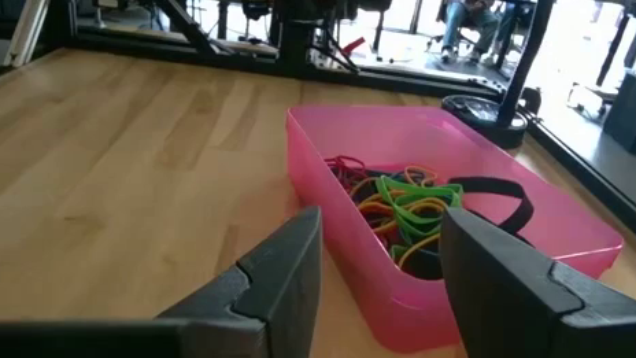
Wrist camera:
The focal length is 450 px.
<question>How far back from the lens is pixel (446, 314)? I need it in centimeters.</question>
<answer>26.3 cm.</answer>
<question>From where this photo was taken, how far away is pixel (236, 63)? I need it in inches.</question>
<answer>28.4 in.</answer>
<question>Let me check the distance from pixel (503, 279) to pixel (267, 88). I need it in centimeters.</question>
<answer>62.4 cm.</answer>
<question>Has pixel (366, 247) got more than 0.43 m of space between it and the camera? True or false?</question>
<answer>False.</answer>
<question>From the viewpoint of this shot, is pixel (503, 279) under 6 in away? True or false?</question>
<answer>True.</answer>
